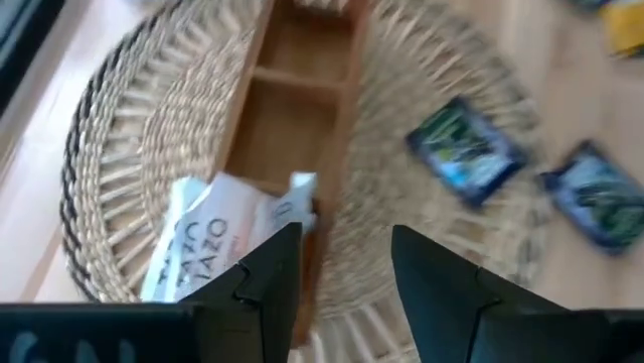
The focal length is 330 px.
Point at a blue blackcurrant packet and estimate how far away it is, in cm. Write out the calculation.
Pixel: (470, 154)
Edges: (431, 116), (501, 185)
Size in pixels = √((501 - 431)² + (185 - 116)²) = 98 px
Actual size ≈ 7.5 cm
Distance = focal length · actual size / size in pixels = 330 · 7.5 / 98 = 25.3 cm
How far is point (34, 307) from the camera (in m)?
0.03
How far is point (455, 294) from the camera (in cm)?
6.8
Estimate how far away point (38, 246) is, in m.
0.24
